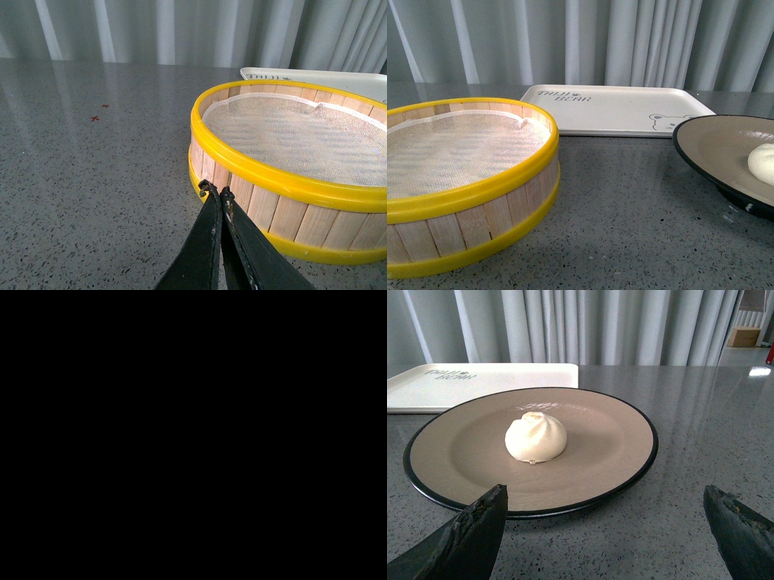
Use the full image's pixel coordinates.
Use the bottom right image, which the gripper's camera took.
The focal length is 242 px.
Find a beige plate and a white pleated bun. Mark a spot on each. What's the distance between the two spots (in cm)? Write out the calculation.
Beige plate: at (617, 430), depth ≈ 26.0 cm
White pleated bun: at (536, 437), depth ≈ 21.8 cm
Offset across the image ≈ 8.0 cm
Depth offset = 26.0 - 21.8 = 4.2 cm
Total distance = √(offset across the image² + depth offset²) = √(8.0² + 4.2²) = 9.0 cm
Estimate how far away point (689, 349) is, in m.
0.639
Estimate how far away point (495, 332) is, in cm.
63.7
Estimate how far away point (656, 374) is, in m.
0.586
